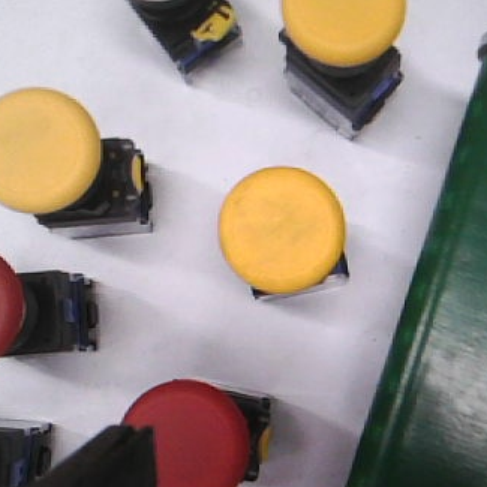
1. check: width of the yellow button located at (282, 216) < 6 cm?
Yes
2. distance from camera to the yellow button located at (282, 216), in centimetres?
21.7
